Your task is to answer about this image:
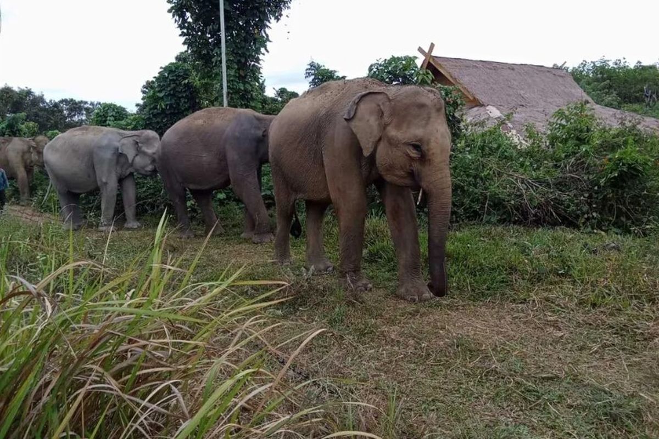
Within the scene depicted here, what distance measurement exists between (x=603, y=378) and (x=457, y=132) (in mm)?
5798

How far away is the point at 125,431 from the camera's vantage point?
166 cm

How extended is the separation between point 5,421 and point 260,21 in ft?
35.0

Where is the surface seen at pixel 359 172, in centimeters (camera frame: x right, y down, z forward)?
(24, -37, 443)

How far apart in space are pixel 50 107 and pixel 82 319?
2760 centimetres

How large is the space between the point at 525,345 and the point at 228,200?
6927mm

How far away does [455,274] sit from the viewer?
4.81 metres

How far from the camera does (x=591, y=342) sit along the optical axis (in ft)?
11.8

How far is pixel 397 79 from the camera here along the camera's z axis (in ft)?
27.3

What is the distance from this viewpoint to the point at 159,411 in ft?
5.81

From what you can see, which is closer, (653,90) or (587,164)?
(587,164)

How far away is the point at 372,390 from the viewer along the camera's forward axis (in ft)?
9.59

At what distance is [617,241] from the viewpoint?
5.51m

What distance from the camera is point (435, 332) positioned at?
375cm

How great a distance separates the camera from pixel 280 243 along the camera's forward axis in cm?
569

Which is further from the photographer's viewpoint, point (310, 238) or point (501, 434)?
point (310, 238)

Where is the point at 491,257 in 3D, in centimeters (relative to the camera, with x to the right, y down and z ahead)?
(143, 34, 499)

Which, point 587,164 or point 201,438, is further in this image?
point 587,164

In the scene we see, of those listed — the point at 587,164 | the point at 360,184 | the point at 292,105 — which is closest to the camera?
the point at 360,184

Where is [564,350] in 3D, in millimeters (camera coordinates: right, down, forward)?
(1450, 811, 3475)

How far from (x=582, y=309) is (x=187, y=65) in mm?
8821

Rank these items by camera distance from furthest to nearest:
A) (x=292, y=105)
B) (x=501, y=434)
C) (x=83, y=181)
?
1. (x=83, y=181)
2. (x=292, y=105)
3. (x=501, y=434)

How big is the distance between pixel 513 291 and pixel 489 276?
0.94 feet
